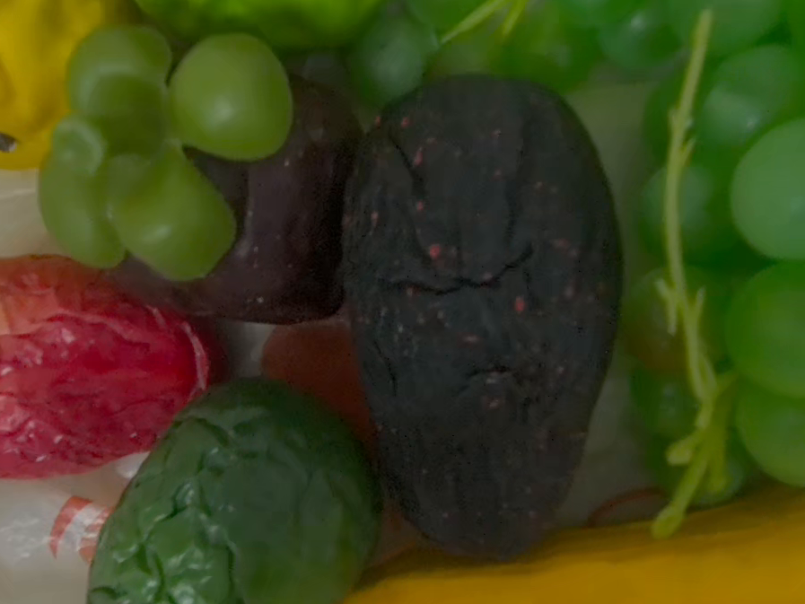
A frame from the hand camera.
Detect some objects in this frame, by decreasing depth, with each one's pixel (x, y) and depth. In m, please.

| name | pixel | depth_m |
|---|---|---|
| dark purple fruit | [281, 266] | 0.116 |
| dark purple fruit | [481, 270] | 0.099 |
| green grape bunch | [117, 179] | 0.098 |

